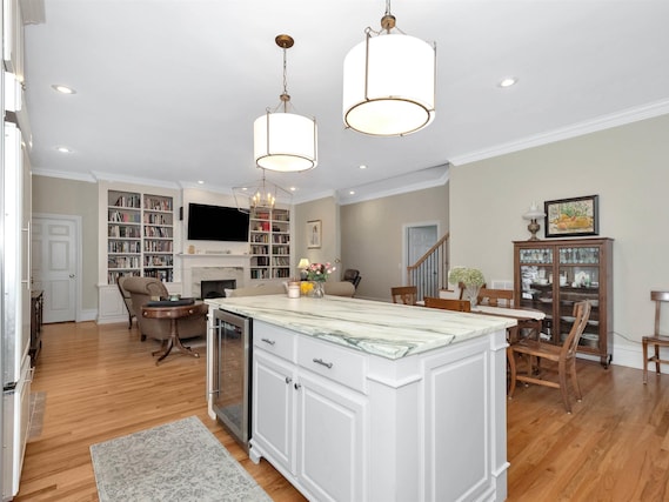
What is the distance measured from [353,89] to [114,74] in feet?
8.38

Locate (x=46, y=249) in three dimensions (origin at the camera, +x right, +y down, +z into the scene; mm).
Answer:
(-5171, -21, 6506)

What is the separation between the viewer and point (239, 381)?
2.26m

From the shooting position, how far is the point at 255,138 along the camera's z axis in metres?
2.48

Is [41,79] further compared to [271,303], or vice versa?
[41,79]

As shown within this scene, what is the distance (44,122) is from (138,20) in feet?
9.22

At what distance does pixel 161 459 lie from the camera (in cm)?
214

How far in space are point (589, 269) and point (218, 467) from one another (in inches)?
162

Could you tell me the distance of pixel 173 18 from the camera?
2376mm

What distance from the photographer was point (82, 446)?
7.63 ft

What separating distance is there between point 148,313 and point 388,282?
549cm

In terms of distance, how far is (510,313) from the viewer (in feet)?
10.4

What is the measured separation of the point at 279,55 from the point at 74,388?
3.49 m

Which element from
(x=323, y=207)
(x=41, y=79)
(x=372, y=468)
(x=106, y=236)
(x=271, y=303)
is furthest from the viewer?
(x=323, y=207)

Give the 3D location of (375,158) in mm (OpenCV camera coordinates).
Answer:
(667, -1478, 5494)

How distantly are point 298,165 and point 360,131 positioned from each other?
74 centimetres

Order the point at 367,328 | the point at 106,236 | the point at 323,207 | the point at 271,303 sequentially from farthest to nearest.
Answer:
the point at 323,207 → the point at 106,236 → the point at 271,303 → the point at 367,328

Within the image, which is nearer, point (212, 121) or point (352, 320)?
point (352, 320)

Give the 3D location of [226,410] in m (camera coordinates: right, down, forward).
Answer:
(-0.75, 1.12, 2.46)

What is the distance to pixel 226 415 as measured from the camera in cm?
244

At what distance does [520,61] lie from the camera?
2.77 m

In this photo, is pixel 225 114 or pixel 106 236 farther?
pixel 106 236

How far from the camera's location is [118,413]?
9.20 ft
